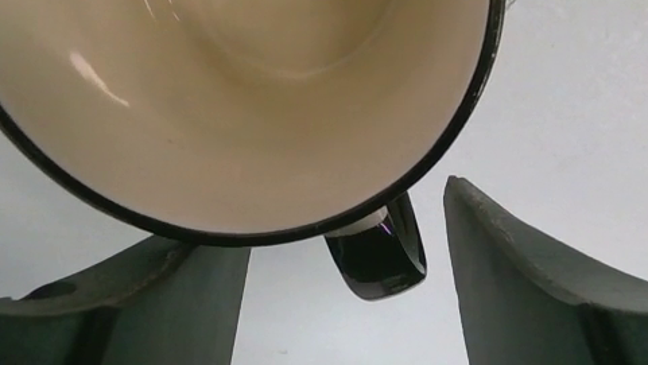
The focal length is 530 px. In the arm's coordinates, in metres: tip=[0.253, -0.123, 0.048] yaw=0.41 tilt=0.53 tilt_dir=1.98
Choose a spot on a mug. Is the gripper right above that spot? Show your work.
Mug: pixel (222, 6)
Spot straight below the gripper: (348, 184)
Gap right in the image ≈ -0.031 m
Gap up in the image ≈ 0.049 m
Image right, in the arm's axes = (cos(yaw), sin(yaw)) = (cos(0.41), sin(0.41)) = (0.917, 0.399)
Image up, in the arm's axes = (-sin(yaw), cos(yaw)) = (-0.399, 0.917)
Move = gap right · image right + gap up · image up = -0.031 · (0.917, 0.399) + 0.049 · (-0.399, 0.917) = (-0.048, 0.033) m
Target = tip + move = (0.253, -0.123) + (-0.048, 0.033) = (0.205, -0.090) m
Distance to move = √((-0.048)² + 0.033²) = 0.058 m
Lined up (within 0.02 m)? 0.058 ≥ 0.02, so no
